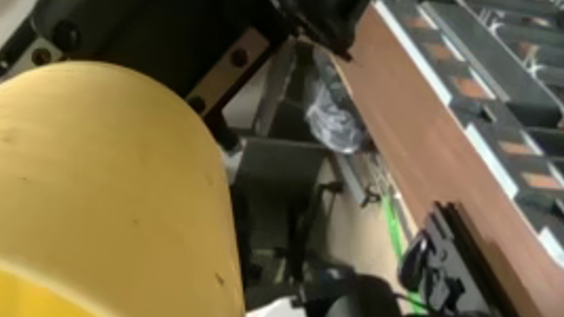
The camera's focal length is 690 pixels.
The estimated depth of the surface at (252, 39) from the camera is 0.210 m.
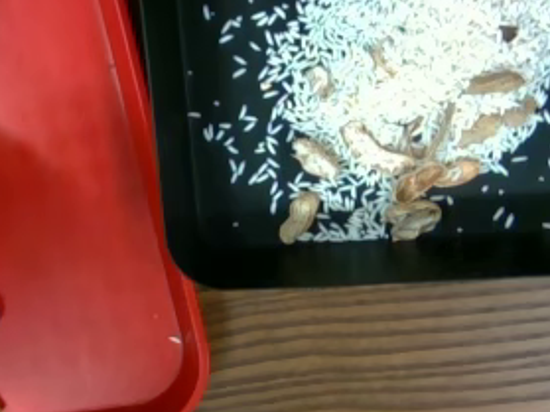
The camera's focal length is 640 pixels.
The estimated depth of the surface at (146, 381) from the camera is 0.329 m.
